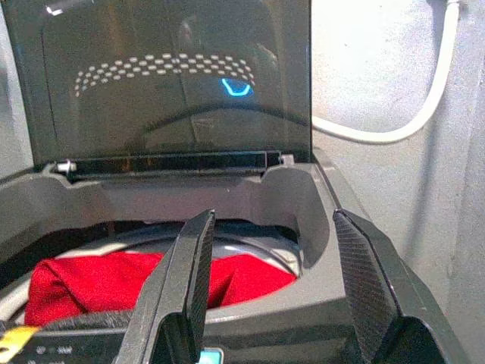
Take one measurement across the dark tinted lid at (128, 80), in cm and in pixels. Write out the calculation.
Actual span ≈ 41.0 cm
Opposite edges: (21, 82), (309, 79)
Apparent span = √((309 - 21)² + (82 - 79)²) = 288 px
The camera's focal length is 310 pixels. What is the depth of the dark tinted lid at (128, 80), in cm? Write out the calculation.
Depth = focal length × actual span / apparent span = 310 × 41.0 / 288 = 44.1 cm
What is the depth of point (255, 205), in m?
0.43
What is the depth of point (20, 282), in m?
0.41
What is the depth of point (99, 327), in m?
0.17
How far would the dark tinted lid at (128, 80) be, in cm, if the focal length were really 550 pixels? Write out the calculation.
Depth = focal length × actual span / apparent span = 550 × 41.0 / 288 = 78.3 cm
